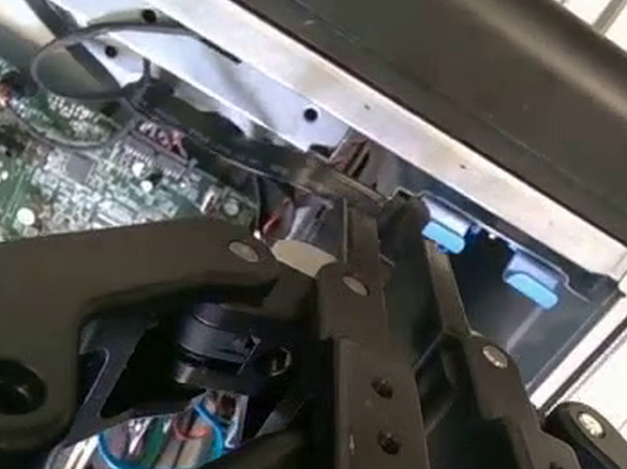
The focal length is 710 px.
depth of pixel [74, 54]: 13.2 inches.
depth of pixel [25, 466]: 2.6 inches.
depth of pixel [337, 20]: 6.5 inches.
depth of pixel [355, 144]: 9.8 inches.
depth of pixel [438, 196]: 7.7 inches.
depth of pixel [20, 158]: 13.9 inches.
